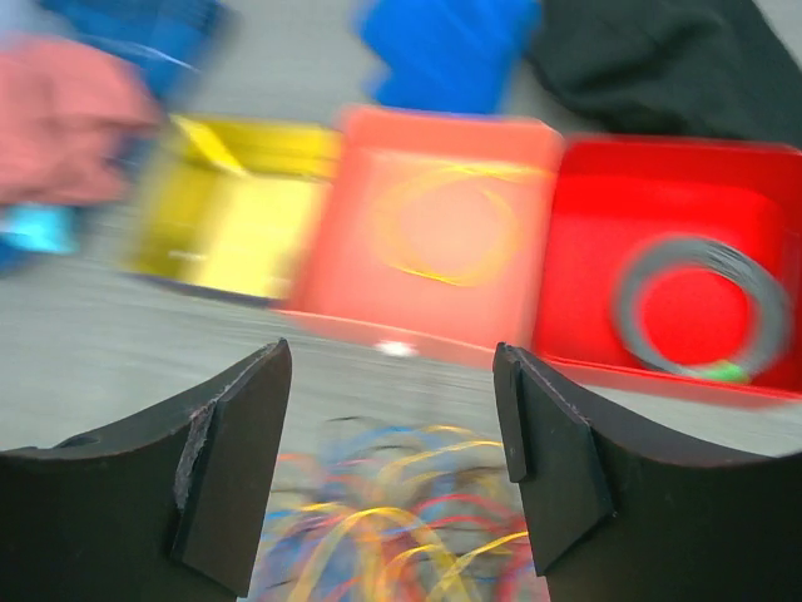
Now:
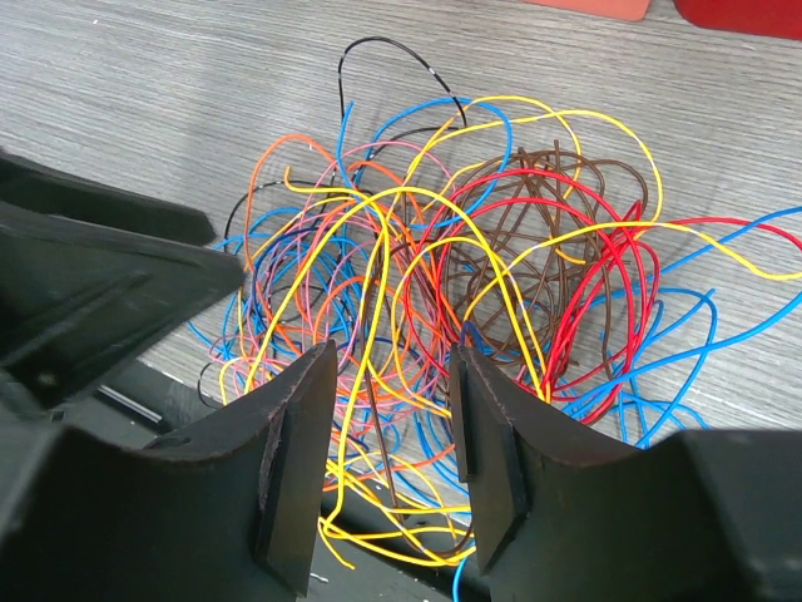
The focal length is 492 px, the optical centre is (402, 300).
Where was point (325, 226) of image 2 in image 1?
[315, 527]
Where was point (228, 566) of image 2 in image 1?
on the gripper
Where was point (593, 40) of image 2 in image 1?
[488, 385]
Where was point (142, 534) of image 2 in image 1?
on the gripper
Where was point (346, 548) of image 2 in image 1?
out of view
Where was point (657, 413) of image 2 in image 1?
out of view
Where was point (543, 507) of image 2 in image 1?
on the gripper
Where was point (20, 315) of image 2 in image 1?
out of view
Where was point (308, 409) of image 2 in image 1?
on the gripper
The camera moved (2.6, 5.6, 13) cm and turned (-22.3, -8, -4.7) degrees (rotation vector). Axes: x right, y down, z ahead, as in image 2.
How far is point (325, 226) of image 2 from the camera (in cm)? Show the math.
Same point in image 1: (315, 527)
Lens distortion: small
With the camera's turn undone = (315, 527) rotated by (22.3, 8, 4.7) degrees = (381, 315)
Shift in y = 315 - 226 = 89 px
Pixels from centre = 315 - 300 = 15 px
Depth = (focal length * move down - pixels from centre * move ahead) / shift = (492 * 5.6 - 15 * 13) / 89 = (2755.2 - 195) / 89 = 2560.2 / 89 = 28.8 cm
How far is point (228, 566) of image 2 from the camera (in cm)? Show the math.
Same point in image 1: it moves with the camera, so can't triangulate
Estimated depth ≈ 6.7 cm
